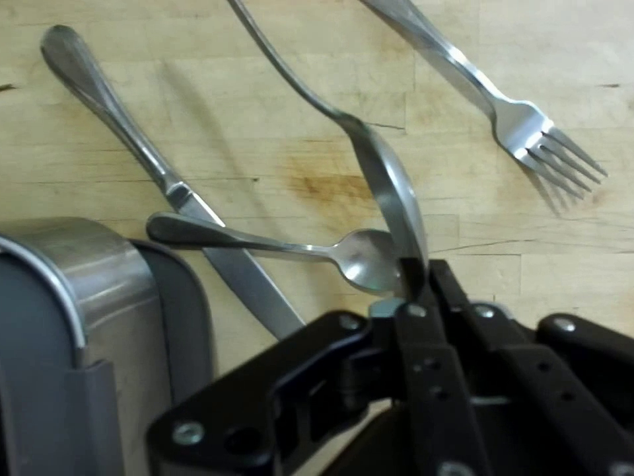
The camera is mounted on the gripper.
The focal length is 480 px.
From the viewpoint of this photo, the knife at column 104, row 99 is 11.3 inches away.
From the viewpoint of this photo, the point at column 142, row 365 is 8.6 inches away.
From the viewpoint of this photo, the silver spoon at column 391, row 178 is 6.8 inches away.
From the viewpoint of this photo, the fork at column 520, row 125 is 10.5 inches away.
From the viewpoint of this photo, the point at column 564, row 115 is 10.4 inches away.
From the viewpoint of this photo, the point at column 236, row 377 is 4.0 inches away.
